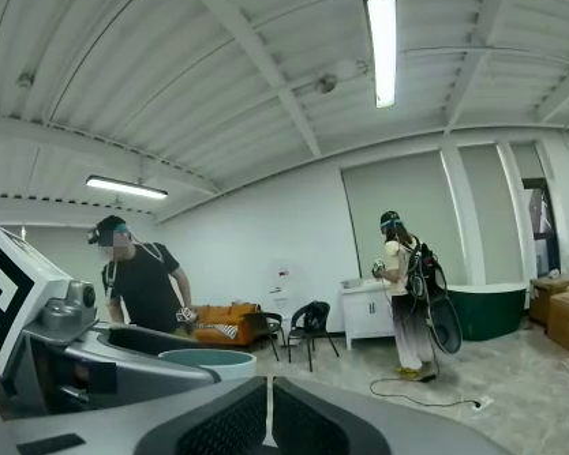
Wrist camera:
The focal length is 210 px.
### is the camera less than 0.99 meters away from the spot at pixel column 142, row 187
No

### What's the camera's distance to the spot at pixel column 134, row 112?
171 centimeters

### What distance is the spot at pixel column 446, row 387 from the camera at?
108 centimeters

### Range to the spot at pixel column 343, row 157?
309 centimeters

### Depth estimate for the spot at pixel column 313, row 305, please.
234 centimeters

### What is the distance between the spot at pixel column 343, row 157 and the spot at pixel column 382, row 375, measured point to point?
288 centimeters

